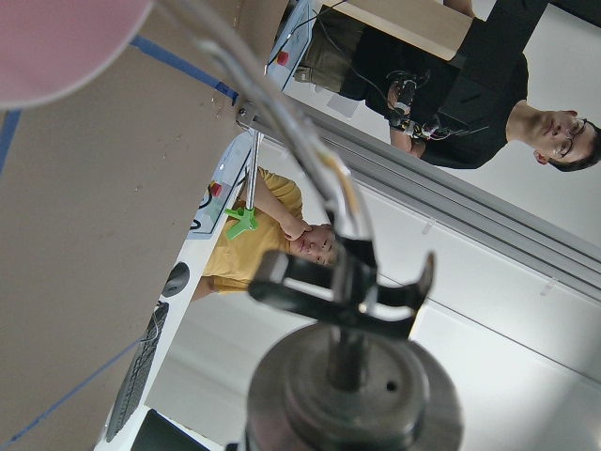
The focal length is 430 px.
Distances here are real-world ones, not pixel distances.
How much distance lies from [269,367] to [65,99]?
213mm

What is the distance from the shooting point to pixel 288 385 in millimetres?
175

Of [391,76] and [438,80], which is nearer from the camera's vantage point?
[438,80]

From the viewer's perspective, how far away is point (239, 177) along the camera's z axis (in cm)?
112.5

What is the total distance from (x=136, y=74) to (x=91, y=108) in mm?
52

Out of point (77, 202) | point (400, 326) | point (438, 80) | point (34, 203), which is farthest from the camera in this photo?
point (438, 80)

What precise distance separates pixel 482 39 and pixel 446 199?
794mm

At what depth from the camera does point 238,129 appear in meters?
0.617

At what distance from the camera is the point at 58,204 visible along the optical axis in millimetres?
318

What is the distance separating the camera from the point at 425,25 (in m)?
1.159

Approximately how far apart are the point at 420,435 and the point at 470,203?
1.515ft

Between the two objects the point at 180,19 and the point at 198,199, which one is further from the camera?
the point at 198,199

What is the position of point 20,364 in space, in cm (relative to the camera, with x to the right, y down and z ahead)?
(-24.4, 12.1, 37.4)

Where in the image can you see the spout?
[283,123]

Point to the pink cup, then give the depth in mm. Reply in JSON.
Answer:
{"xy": [56, 38], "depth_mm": 101}

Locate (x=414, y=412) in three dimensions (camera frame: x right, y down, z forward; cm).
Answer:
(4.3, 7.1, 16.5)

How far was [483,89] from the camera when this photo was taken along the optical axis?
117.0 centimetres

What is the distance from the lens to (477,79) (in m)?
1.169

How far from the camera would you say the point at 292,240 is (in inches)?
64.11
